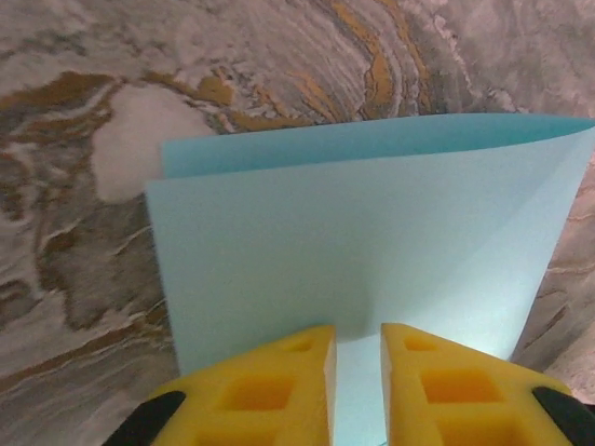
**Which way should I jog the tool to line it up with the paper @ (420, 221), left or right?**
Right

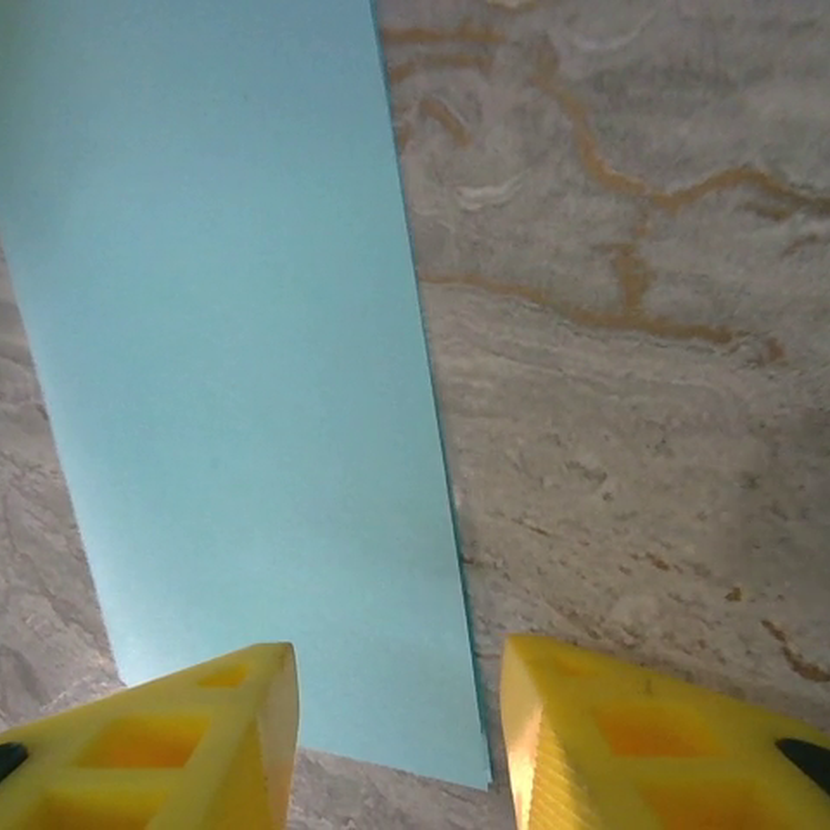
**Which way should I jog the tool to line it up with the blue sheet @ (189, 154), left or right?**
Left

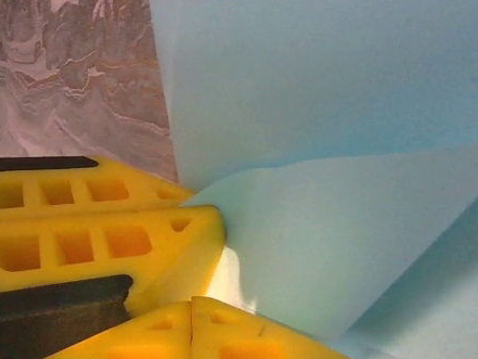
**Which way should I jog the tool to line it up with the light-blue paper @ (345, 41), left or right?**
Right

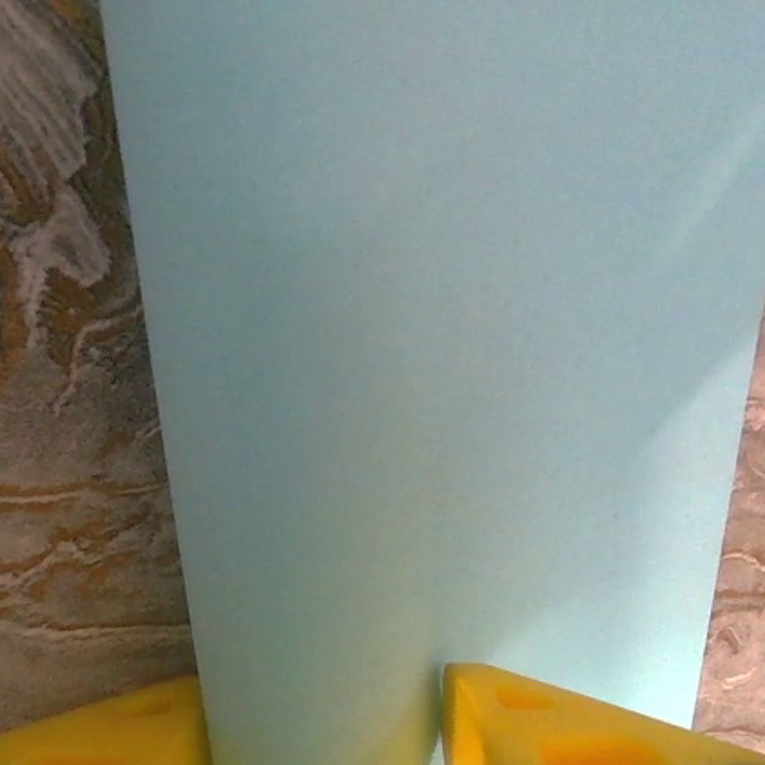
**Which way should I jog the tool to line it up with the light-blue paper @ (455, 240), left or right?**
Right

